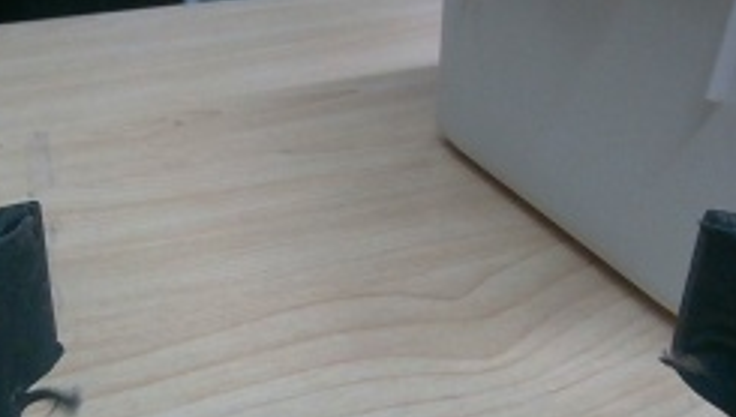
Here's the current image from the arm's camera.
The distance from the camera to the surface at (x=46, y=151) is 27.8 centimeters.
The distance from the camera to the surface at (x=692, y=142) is 18.3 centimeters.
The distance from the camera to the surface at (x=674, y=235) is 19.5 centimeters.
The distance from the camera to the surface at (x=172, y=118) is 31.0 centimeters.
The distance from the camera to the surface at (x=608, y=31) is 19.8 centimeters.
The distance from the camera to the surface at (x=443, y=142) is 29.4 centimeters.
